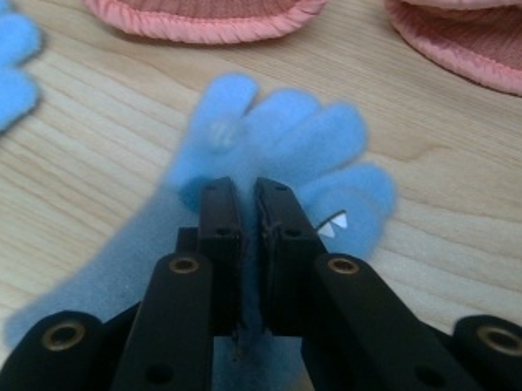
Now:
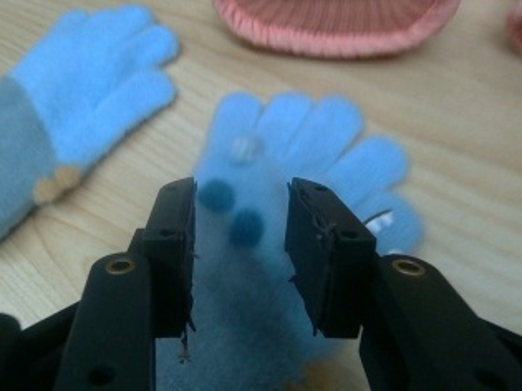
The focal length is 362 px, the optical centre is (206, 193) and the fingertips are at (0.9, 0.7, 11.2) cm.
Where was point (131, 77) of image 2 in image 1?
out of view
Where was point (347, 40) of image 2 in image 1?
[227, 25]
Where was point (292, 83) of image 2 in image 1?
[174, 75]
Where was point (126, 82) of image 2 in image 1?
out of view
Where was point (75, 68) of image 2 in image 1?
out of view
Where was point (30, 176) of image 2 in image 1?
out of view
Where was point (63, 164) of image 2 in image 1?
out of view
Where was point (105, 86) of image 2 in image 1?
out of view
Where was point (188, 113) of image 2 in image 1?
[54, 118]
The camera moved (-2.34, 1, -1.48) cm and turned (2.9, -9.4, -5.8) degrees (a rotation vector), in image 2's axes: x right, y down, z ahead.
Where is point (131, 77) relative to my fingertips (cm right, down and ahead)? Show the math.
Match in image 1: out of view, so can't triangulate
Depth ≈ 16.4 cm
Right of the camera = (x - centre x) * depth / focal length = (131 - 206) * 16.4 / 362 = -3.4 cm
Down from the camera = (y - centre y) * depth / focal length = (77 - 193) * 16.4 / 362 = -5.3 cm
Offset = (right, down, depth) - fingertips = (-3.4, -5.3, 16.4) - (0.9, 0.7, 11.2) = (-4.3, -6.0, 5.2) cm
Is that point where the fingertips would close? no
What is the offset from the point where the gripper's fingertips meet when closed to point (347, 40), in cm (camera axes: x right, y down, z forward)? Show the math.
Match in image 1: (227, 25)
Lens distortion: small
Without the rotation = (227, 25) rotated by (-2.9, 9.4, 5.8) degrees = (303, 49)
Parallax in x = 303 - 347 = -44 px
Pixels from centre = 303 - 206 = 97 px
Depth = (focal length * move right - pixels from centre * move ahead) / parallax = (362 * (-2.34) - 97 * (-1.48)) / (-44) = (-847.08 - (-143.56)) / (-44) = -703.52 / (-44) = 16.0 cm
Right of the camera = (x - centre x) * depth / focal length = (347 - 206) * 16.0 / 362 = 6.2 cm
Down from the camera = (y - centre y) * depth / focal length = (40 - 193) * 16.0 / 362 = -6.8 cm
Offset = (right, down, depth) - fingertips = (6.2, -6.8, 16.0) - (0.9, 0.7, 11.2) = (5.3, -7.5, 4.8) cm
Is that point where the fingertips would close? no
